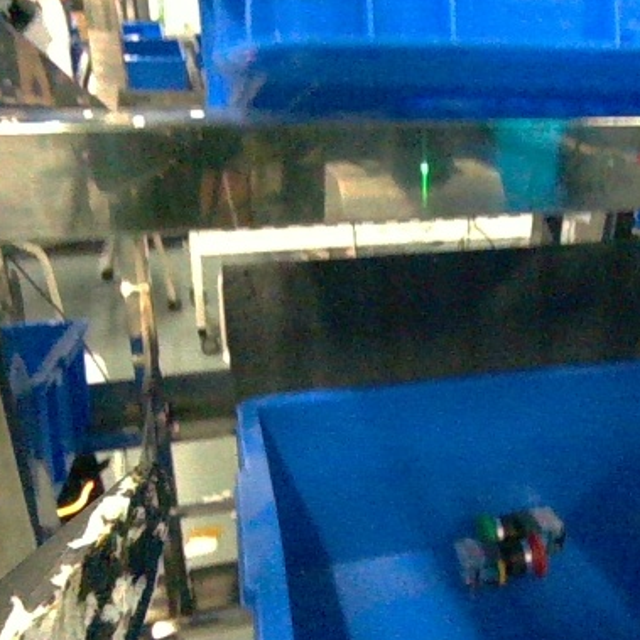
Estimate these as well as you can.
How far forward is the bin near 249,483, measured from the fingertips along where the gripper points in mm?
246 mm
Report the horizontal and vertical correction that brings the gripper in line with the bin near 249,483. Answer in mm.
100 mm to the left; 233 mm down
